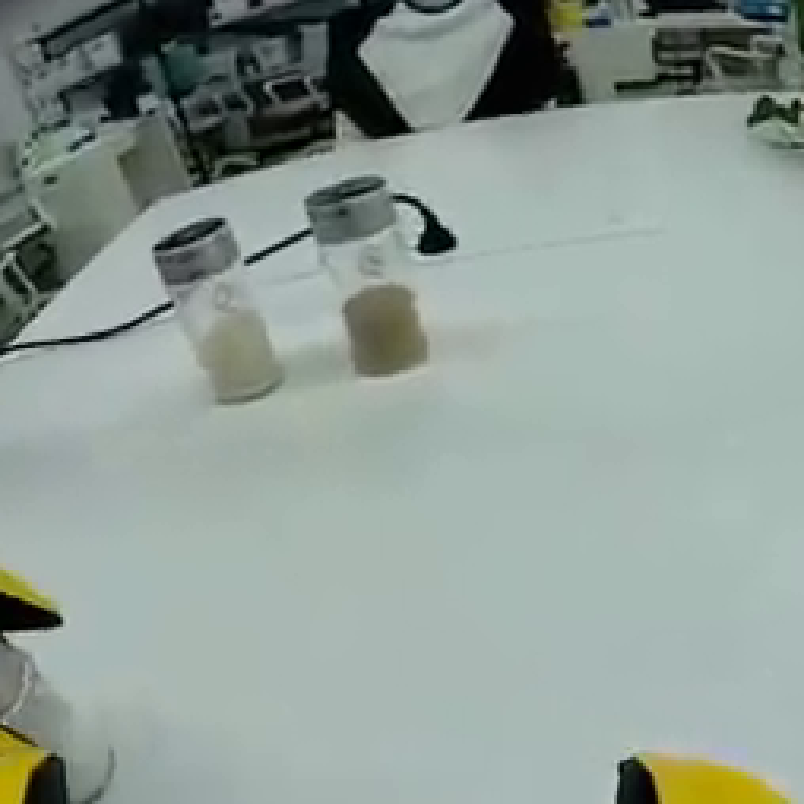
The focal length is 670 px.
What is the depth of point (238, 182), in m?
1.09
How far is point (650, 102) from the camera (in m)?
0.91
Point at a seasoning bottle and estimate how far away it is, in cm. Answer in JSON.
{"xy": [197, 261], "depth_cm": 40.4}
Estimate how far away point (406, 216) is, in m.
0.69
